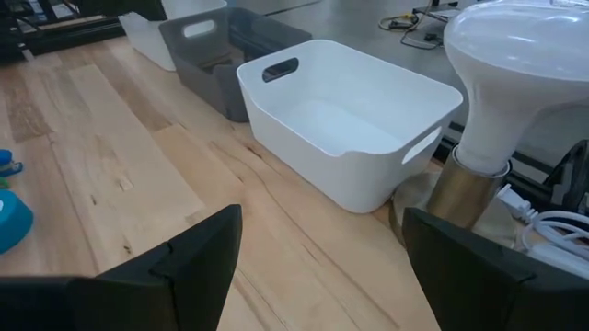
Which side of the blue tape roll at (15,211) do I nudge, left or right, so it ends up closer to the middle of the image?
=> left
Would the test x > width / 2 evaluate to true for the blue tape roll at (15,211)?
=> no
